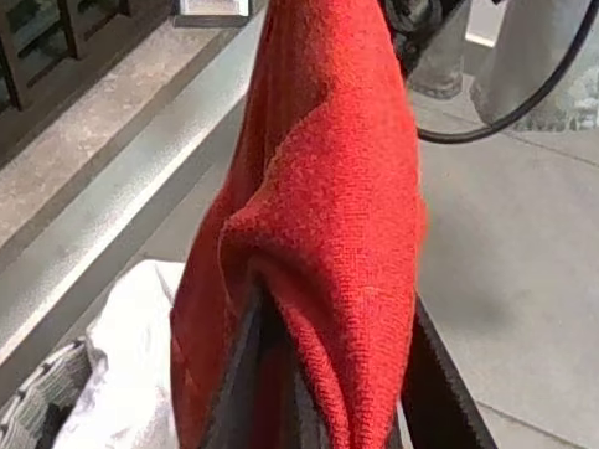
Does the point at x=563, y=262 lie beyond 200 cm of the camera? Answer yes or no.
no

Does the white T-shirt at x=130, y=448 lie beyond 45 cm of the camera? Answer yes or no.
yes

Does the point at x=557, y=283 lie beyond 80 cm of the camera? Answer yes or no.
yes

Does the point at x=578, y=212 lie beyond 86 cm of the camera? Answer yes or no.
yes

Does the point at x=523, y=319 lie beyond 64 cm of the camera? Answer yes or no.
yes

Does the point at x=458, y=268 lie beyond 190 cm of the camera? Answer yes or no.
no

